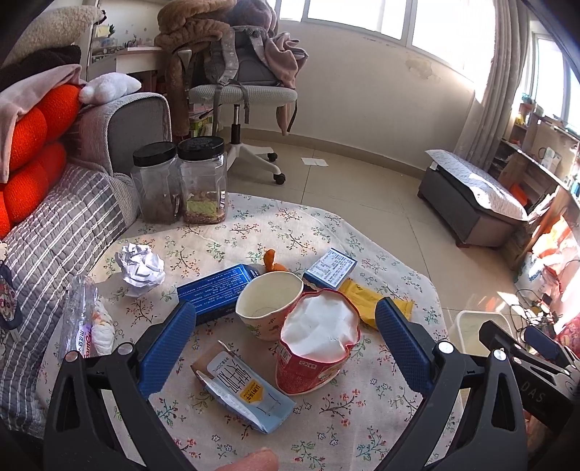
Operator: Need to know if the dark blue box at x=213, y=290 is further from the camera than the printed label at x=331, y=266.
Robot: nope
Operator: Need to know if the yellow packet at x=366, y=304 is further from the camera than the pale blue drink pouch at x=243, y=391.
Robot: yep
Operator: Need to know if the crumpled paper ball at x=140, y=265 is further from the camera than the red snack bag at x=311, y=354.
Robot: yep
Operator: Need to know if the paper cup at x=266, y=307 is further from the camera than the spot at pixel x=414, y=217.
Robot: nope
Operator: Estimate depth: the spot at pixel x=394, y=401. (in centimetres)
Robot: Around 21.1 centimetres.
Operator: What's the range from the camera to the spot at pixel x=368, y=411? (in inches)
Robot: The depth is 8.1 inches.
